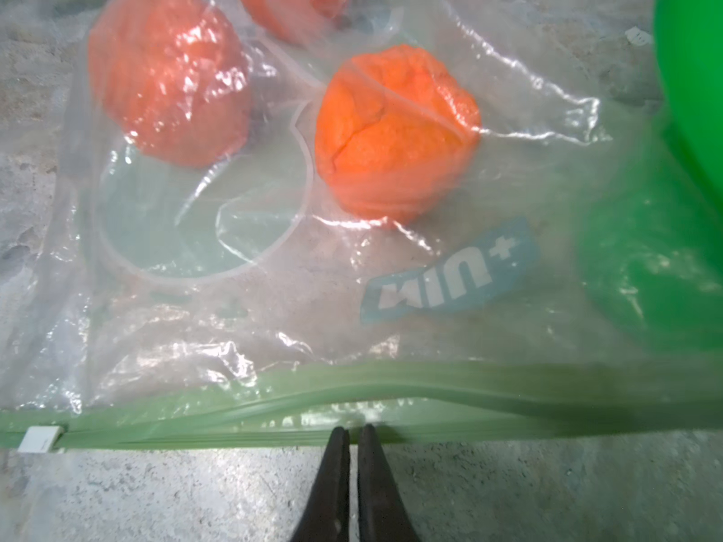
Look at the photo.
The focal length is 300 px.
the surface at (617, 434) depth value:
5 in
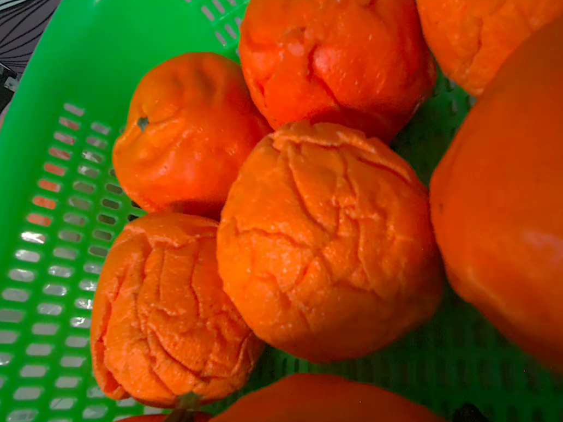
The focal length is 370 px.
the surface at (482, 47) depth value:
4 in
